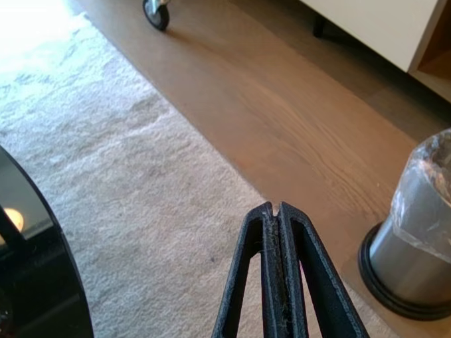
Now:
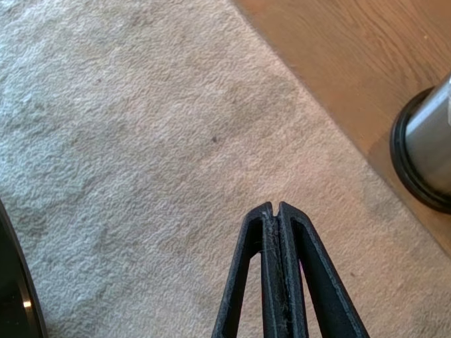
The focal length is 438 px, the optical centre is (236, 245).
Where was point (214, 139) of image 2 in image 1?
[212, 259]
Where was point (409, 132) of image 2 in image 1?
[372, 252]
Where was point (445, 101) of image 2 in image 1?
[391, 221]
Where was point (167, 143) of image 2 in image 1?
[173, 262]
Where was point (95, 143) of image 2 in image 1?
[113, 261]
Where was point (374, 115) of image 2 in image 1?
[343, 241]
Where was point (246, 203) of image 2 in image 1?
hidden
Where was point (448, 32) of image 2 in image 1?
[396, 182]
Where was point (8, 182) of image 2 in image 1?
hidden
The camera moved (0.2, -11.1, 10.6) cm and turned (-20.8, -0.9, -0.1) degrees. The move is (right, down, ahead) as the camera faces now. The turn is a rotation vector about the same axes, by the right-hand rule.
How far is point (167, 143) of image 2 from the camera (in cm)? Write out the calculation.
In image 1: (173, 262)
Lens distortion: small
With the camera's turn undone = (173, 262) rotated by (20.8, 0.9, 0.1) degrees = (177, 98)
Disparity in y = 98 - 143 = -45 px
Pixels from centre = 98 - 245 = -147 px
Depth = (focal length * move down - pixels from centre * move ahead) / disparity = (438 * (-11.1) - (-147) * 10.6) / (-45) = (-4861.8 - (-1558.2)) / (-45) = -3303.6 / (-45) = 73.4 cm
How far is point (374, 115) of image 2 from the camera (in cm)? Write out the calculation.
In image 1: (343, 241)
Lens distortion: small
With the camera's turn undone = (343, 241) rotated by (20.8, 0.9, 0.1) degrees = (359, 74)
Disparity in y = 74 - 115 = -41 px
Pixels from centre = 74 - 245 = -171 px
Depth = (focal length * move down - pixels from centre * move ahead) / disparity = (438 * (-11.1) - (-171) * 10.6) / (-41) = (-4861.8 - (-1812.6)) / (-41) = -3049.2 / (-41) = 74.4 cm
